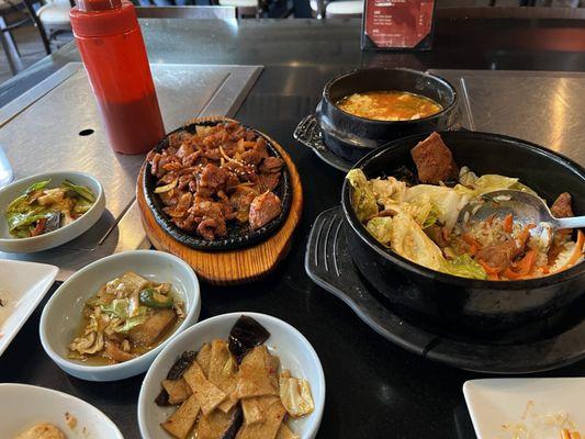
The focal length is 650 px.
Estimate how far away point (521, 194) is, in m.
0.495
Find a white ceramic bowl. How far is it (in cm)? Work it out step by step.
Location: (89, 285)
Opposite edges: (44, 348), (188, 266)
Apparent size = sqrt((188 - 44)^2 + (348 - 266)^2) = 166 px
Physical size: about 12.3 cm
Distance from the camera = focal length * physical size / apparent size = 650 * 12.3 / 166 = 48.2 cm
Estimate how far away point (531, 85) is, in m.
0.771
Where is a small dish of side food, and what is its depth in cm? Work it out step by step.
Location: (119, 314)
Opposite edges: (47, 352), (194, 273)
Apparent size = sqrt((194 - 47)^2 + (352 - 273)^2) = 167 px
Physical size: about 12.2 cm
Distance from the camera = focal length * physical size / apparent size = 650 * 12.2 / 167 = 47.5 cm
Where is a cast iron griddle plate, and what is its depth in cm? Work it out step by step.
Location: (233, 227)
Opposite edges: (145, 198), (288, 213)
Apparent size = sqrt((288 - 145)^2 + (213 - 198)^2) = 144 px
Physical size: about 11.8 cm
Distance from the camera = focal length * physical size / apparent size = 650 * 11.8 / 144 = 53.3 cm
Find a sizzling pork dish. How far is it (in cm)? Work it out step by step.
Location: (217, 180)
Opposite edges: (152, 172), (277, 186)
Apparent size = sqrt((277 - 152)^2 + (186 - 172)^2) = 126 px
Physical size: about 11.4 cm
Distance from the camera = focal length * physical size / apparent size = 650 * 11.4 / 126 = 58.8 cm
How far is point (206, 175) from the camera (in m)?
0.575
